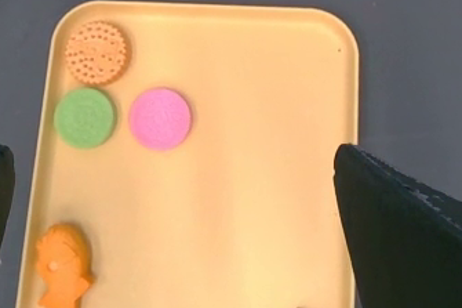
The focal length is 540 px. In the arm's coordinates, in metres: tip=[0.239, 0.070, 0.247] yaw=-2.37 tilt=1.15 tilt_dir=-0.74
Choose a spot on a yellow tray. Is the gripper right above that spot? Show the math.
Yellow tray: at (228, 231)
Going straight down, the gripper lands at: (220, 204)
Offset right in the image ≈ 0.005 m
Offset up in the image ≈ -0.018 m
Image right, in the arm's axes = (cos(yaw), sin(yaw)) = (cos(-2.37), sin(-2.37)) = (-0.717, -0.697)
Image up, in the arm's axes = (-sin(yaw), cos(yaw)) = (0.697, -0.717)
Move = offset right × image right + offset up × image up = 0.005 × (-0.717, -0.697) + (-0.018) × (0.697, -0.717) = (-0.016, 0.009) m
Target = tip + move = (0.239, 0.070) + (-0.016, 0.009) = (0.223, 0.079) m
Distance to move = √((-0.016)² + 0.009²) = 0.018 m
Lined up (within 0.02 m)? 0.018 < 0.02, so yes
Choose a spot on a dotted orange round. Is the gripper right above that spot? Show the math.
Dotted orange round: at (97, 53)
Going straight down, the gripper lands at: (220, 204)
Offset right in the image ≈ -0.088 m
Offset up in the image ≈ 0.108 m
Image right, in the arm's axes = (cos(yaw), sin(yaw)) = (cos(-2.37), sin(-2.37)) = (-0.717, -0.697)
Image up, in the arm's axes = (-sin(yaw), cos(yaw)) = (0.697, -0.717)
Move = offset right × image right + offset up × image up = -0.088 × (-0.717, -0.697) + 0.108 × (0.697, -0.717) = (0.138, -0.016) m
Target = tip + move = (0.239, 0.070) + (0.138, -0.016) = (0.377, 0.054) m
Distance to move = √(0.138² + (-0.016)²) = 0.139 m
Lined up (within 0.02 m)? 0.139 ≥ 0.02, so no
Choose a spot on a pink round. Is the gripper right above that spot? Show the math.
Pink round: at (160, 118)
Going straight down, the gripper lands at: (220, 204)
Offset right in the image ≈ -0.041 m
Offset up in the image ≈ 0.060 m
Image right, in the arm's axes = (cos(yaw), sin(yaw)) = (cos(-2.37), sin(-2.37)) = (-0.717, -0.697)
Image up, in the arm's axes = (-sin(yaw), cos(yaw)) = (0.697, -0.717)
Move = offset right × image right + offset up × image up = -0.041 × (-0.717, -0.697) + 0.060 × (0.697, -0.717) = (0.071, -0.014) m
Target = tip + move = (0.239, 0.070) + (0.071, -0.014) = (0.310, 0.056) m
Distance to move = √(0.071² + (-0.014)²) = 0.072 m
Lined up (within 0.02 m)? 0.072 ≥ 0.02, so no
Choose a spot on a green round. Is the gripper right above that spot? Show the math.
Green round: at (84, 118)
Going straight down, the gripper lands at: (220, 204)
Offset right in the image ≈ -0.096 m
Offset up in the image ≈ 0.060 m
Image right, in the arm's axes = (cos(yaw), sin(yaw)) = (cos(-2.37), sin(-2.37)) = (-0.717, -0.697)
Image up, in the arm's axes = (-sin(yaw), cos(yaw)) = (0.697, -0.717)
Move = offset right × image right + offset up × image up = -0.096 × (-0.717, -0.697) + 0.060 × (0.697, -0.717) = (0.111, 0.024) m
Target = tip + move = (0.239, 0.070) + (0.111, 0.024) = (0.350, 0.094) m
Distance to move = √(0.111² + 0.024²) = 0.114 m
Lined up (within 0.02 m)? 0.114 ≥ 0.02, so no
